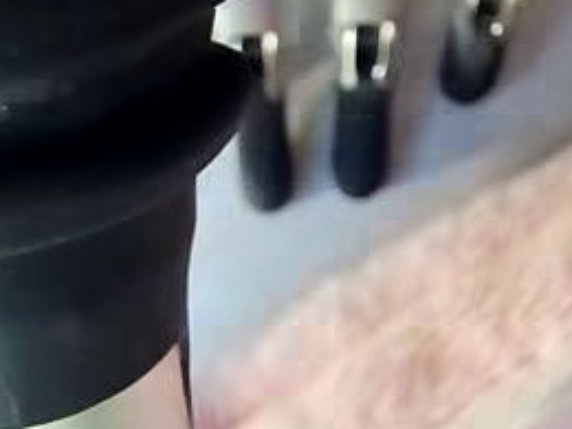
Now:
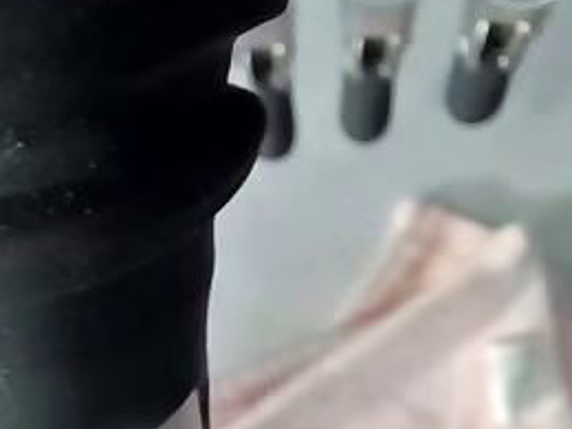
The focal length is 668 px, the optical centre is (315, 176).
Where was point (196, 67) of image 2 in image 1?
on the gripper
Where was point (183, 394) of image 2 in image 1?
on the gripper
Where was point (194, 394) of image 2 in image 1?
on the gripper
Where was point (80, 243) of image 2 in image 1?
on the gripper
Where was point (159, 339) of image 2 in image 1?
on the gripper
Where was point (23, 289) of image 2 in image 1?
on the gripper
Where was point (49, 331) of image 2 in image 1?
on the gripper
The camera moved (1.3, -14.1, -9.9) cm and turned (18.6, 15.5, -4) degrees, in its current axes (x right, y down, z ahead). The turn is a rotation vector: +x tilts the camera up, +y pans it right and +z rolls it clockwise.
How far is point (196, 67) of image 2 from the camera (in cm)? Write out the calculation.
Same point in image 1: it moves with the camera, so can't triangulate
Depth by eye ≈ 6.3 cm
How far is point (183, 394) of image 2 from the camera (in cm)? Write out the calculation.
Same point in image 1: it moves with the camera, so can't triangulate
Depth by eye ≈ 8.3 cm
